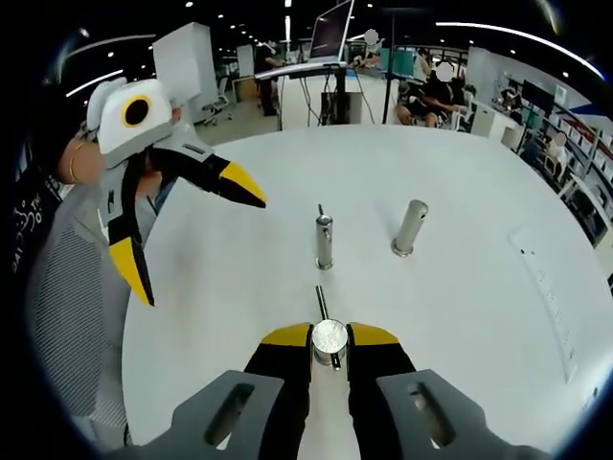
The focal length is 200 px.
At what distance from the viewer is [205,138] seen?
260.0 cm

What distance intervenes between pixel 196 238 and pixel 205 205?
0.069 m

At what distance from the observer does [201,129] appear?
297.9 centimetres

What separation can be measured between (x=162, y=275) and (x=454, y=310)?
13.39 inches

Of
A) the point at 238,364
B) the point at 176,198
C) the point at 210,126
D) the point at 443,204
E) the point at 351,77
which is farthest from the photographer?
the point at 210,126

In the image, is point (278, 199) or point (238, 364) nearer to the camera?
point (238, 364)

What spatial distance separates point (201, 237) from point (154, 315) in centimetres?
12.2

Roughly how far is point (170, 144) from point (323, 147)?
30.8cm

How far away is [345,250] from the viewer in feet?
0.723

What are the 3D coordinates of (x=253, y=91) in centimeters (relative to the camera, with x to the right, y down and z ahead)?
(-152.7, -330.2, 368.8)

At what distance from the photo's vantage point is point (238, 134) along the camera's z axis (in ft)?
8.212

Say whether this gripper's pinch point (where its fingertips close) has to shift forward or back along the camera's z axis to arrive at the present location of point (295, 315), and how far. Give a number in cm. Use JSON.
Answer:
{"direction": "forward", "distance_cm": 4.8}

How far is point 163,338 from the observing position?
0.145 metres

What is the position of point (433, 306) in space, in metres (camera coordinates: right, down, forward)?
(0.114, 0.072, 0.170)

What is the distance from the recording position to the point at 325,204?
0.271 m

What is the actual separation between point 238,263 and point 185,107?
11.810 feet

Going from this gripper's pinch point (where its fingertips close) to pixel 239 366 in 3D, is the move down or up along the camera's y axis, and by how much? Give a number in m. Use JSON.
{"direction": "down", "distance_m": 0.053}

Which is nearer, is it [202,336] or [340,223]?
[202,336]

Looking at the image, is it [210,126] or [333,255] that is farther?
[210,126]

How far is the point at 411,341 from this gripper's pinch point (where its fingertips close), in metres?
0.089

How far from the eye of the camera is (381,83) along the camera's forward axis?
151.0 cm

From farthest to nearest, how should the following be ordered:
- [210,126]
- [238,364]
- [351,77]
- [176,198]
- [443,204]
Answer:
[210,126]
[351,77]
[176,198]
[443,204]
[238,364]

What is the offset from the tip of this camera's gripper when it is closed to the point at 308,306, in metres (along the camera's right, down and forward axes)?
(-0.013, 0.005, 0.054)

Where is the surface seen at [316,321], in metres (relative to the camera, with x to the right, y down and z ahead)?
(-0.002, 0.078, 0.169)

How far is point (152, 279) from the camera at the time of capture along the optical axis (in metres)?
0.192

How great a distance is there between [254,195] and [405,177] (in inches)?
10.38

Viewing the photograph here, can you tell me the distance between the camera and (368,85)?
1.546m
